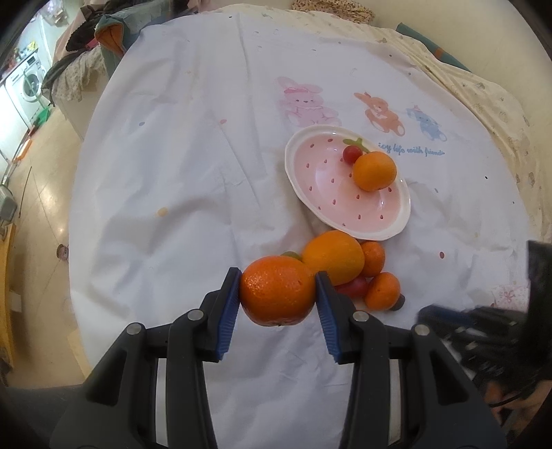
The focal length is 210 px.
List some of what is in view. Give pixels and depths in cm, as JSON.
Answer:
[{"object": "cherry tomato", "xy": [351, 154], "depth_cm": 29.6}]

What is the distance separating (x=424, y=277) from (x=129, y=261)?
1.188 feet

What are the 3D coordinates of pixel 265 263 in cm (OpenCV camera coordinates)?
(-0.6, 2.1, 10.8)

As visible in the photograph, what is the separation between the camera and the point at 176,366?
0.159ft

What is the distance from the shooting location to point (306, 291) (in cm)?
10.2

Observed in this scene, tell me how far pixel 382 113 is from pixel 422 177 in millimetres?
171

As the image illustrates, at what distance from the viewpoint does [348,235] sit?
208 millimetres

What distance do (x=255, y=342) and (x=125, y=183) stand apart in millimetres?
231

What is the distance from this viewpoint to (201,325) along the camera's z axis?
2.82 inches

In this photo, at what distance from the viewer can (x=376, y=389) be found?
1.62 inches

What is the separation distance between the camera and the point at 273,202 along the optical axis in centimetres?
24.7

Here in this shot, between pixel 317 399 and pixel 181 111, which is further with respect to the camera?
pixel 181 111

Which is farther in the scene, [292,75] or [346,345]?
[292,75]

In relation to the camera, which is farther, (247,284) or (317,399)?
(317,399)

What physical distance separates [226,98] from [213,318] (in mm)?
347

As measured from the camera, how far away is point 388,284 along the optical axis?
0.662 ft

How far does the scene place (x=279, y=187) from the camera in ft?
0.842

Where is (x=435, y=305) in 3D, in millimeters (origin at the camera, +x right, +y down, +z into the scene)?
(163, 86, 161)
